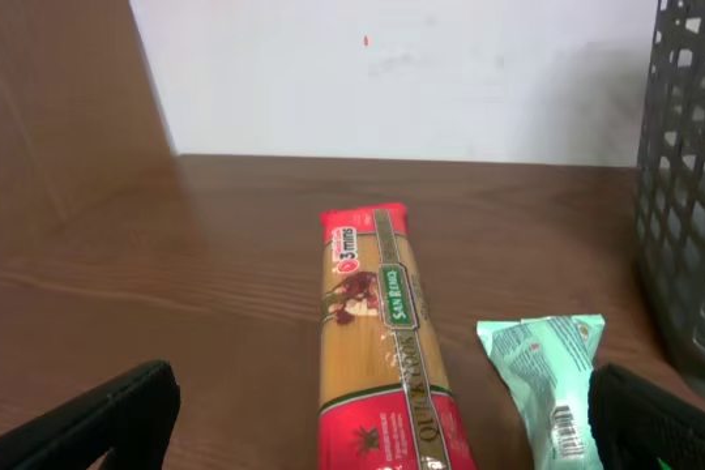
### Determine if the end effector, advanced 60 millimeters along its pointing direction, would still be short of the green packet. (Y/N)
Y

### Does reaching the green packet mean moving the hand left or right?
I'd say right.

